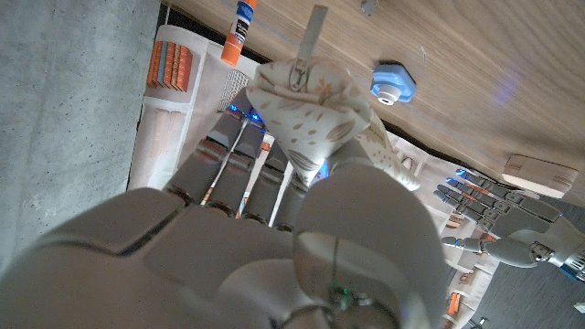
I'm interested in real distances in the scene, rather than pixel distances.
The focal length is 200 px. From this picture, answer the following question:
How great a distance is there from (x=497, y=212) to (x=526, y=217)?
0.035 meters

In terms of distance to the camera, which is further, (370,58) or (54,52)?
(54,52)

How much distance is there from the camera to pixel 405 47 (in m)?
0.278

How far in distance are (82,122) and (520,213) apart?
1031 millimetres

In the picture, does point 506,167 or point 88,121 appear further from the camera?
point 88,121

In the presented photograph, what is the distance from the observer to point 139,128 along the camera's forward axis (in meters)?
0.570

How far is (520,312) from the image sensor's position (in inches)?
61.22

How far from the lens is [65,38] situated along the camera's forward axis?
44.3 centimetres

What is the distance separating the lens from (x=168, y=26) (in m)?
0.537

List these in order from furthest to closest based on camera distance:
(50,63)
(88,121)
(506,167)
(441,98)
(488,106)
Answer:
(88,121)
(506,167)
(50,63)
(441,98)
(488,106)

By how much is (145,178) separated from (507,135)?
2.884ft

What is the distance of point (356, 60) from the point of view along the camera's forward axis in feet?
1.238

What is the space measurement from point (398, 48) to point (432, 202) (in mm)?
757

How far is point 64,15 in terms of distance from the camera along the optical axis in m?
0.425

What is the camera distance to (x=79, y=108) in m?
0.542

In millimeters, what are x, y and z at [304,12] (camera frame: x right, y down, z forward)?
(25, -219, 306)

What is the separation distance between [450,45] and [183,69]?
22.78 inches

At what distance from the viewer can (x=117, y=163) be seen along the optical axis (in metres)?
0.803

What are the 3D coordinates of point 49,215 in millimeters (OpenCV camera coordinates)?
(-660, 117, 561)

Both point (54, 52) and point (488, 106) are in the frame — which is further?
point (54, 52)

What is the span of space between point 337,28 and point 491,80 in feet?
0.702

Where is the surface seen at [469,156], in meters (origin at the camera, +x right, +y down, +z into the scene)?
(0.593, -0.038, 0.665)

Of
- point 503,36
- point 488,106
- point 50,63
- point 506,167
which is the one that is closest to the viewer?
point 503,36
